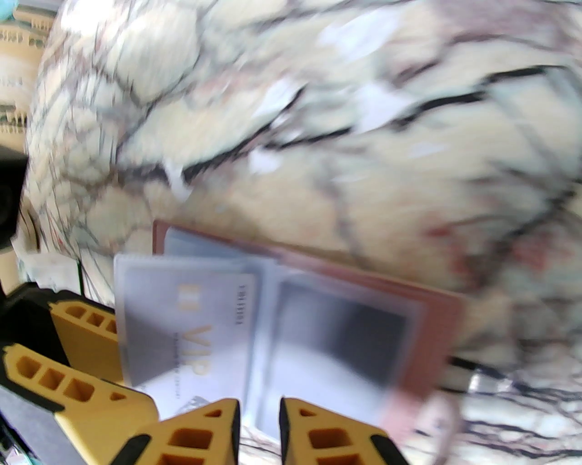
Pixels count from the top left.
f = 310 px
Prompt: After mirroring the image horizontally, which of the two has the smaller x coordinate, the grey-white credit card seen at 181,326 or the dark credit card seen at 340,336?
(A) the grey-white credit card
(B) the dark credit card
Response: (B) the dark credit card

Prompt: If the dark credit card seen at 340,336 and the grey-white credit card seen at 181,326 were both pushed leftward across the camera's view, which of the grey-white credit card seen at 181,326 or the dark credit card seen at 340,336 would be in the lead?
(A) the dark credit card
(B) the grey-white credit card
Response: (B) the grey-white credit card

